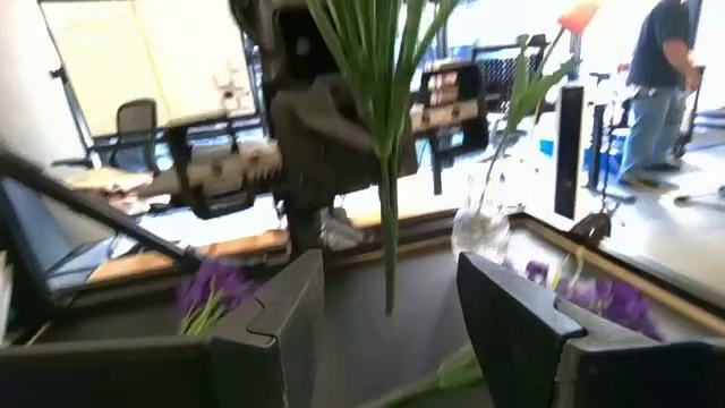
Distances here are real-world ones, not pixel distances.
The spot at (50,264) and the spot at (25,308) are 114.0 in apart.
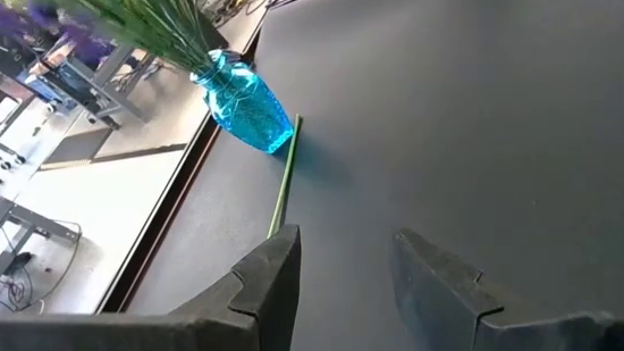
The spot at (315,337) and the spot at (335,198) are 5.0 in apart.
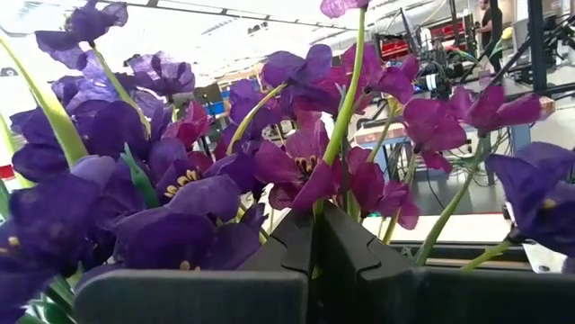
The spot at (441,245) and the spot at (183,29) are 184.8 in apart.
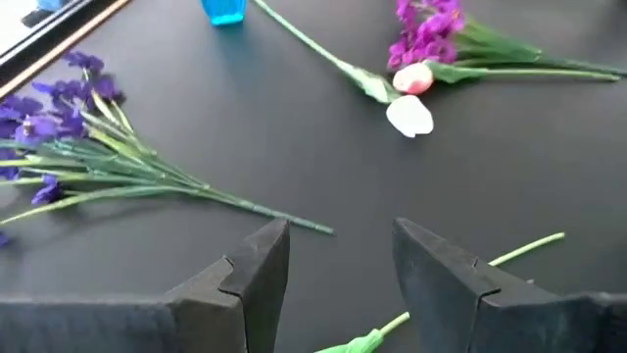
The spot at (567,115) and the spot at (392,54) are 9.0 in apart.
